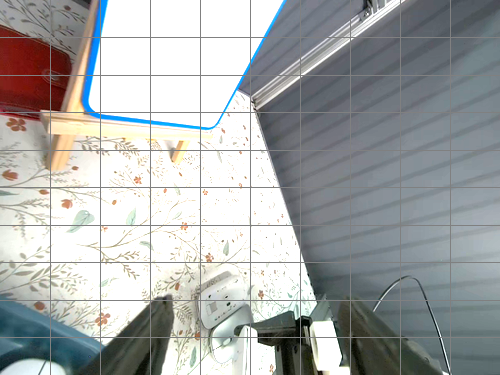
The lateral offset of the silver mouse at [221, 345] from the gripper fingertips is 0.05 m to the left.
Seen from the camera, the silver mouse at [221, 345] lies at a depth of 0.34 m.
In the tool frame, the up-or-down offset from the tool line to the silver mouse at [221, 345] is 0.28 m down.
